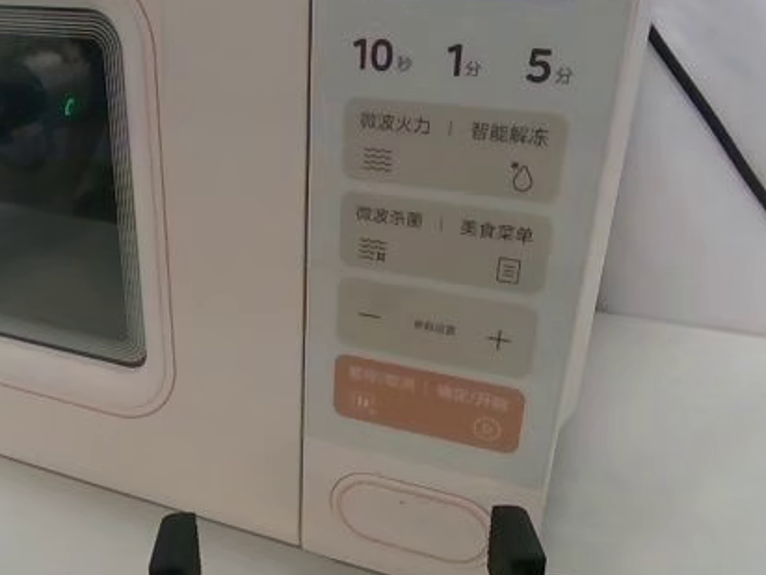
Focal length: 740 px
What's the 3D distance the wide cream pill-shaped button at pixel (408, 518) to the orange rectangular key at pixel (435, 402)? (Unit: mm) 48
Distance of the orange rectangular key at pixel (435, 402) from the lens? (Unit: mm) 224
